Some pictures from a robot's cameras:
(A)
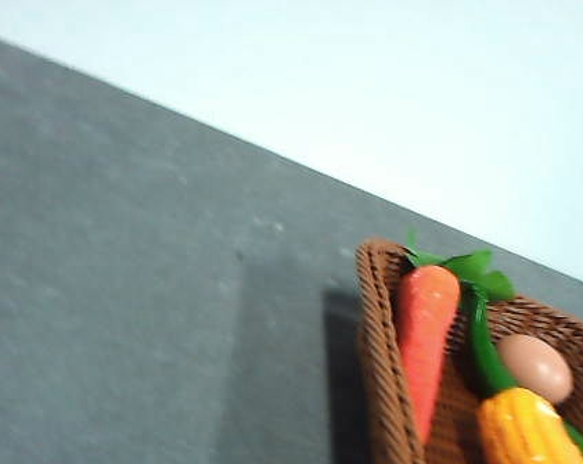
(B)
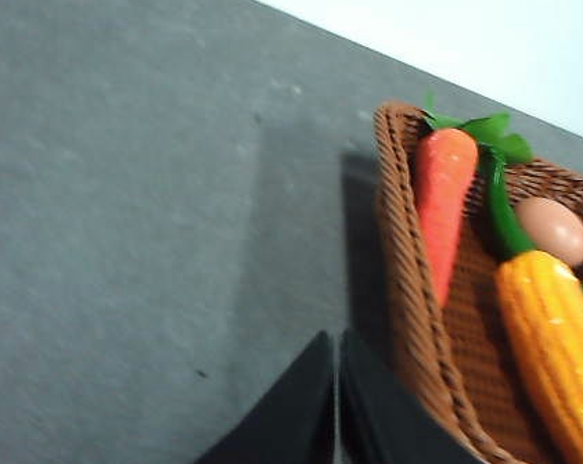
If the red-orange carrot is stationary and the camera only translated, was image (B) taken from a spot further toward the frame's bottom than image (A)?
Yes
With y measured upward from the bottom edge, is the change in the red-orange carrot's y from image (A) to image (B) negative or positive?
Positive
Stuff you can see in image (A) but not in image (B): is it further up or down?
Up
